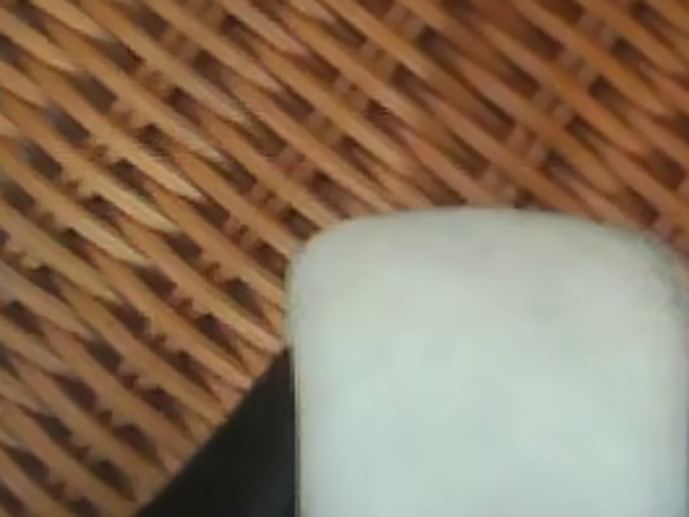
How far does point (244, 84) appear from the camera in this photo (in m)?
0.177

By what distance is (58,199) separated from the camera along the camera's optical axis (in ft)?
0.598

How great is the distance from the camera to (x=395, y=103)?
173 millimetres

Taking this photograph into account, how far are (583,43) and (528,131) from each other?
13mm

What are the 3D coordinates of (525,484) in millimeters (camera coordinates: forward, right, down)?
(94, 13, 15)

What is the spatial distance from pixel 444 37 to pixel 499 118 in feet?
0.042

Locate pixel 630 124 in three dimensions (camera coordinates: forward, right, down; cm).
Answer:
(16.8, 3.6, -1.7)

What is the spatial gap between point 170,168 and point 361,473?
0.295 ft

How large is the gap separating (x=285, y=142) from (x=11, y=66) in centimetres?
3.9

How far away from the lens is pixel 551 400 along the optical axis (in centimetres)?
9.6

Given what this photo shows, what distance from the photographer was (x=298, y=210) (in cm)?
17.6

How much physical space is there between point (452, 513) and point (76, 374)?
0.097m

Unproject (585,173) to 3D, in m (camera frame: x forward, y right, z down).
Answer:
(0.169, 0.031, -0.011)

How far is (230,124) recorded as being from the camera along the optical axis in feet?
0.583

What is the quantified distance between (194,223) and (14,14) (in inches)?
1.48

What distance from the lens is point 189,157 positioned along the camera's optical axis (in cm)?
17.9

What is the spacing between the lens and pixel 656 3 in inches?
6.53

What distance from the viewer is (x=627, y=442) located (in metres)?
0.097
